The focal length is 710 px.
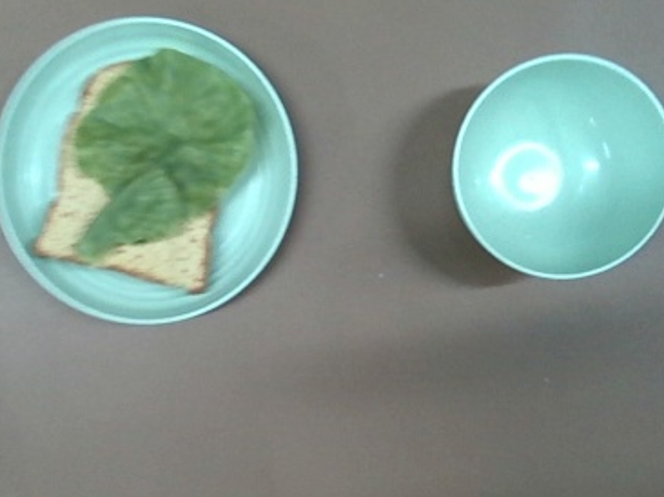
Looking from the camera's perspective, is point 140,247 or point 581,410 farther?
point 581,410

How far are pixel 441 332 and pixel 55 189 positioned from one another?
279 millimetres

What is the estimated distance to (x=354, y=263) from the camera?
488 millimetres

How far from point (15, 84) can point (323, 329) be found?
0.270m

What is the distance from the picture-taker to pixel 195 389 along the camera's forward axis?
476 millimetres

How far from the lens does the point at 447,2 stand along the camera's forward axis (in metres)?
0.495

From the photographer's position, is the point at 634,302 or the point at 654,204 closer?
the point at 654,204

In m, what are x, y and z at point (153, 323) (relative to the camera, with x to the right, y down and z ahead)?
(-0.124, 0.052, 0.474)

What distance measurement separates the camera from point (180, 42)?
46.7cm

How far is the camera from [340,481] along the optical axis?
48.5 cm

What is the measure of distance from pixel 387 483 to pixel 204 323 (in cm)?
17.0

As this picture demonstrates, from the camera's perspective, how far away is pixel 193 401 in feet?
1.560

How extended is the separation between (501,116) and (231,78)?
0.175 metres

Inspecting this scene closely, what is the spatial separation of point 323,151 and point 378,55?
7.3 cm

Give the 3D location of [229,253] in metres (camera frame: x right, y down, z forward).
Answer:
(-0.069, 0.003, 0.469)

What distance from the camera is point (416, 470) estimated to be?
0.490 m

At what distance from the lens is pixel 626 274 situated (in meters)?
0.506

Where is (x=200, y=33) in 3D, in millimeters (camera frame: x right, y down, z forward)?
(-86, -138, 458)

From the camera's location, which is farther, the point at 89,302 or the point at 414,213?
the point at 414,213

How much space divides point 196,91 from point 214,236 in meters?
0.094

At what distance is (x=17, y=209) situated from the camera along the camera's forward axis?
0.450 meters
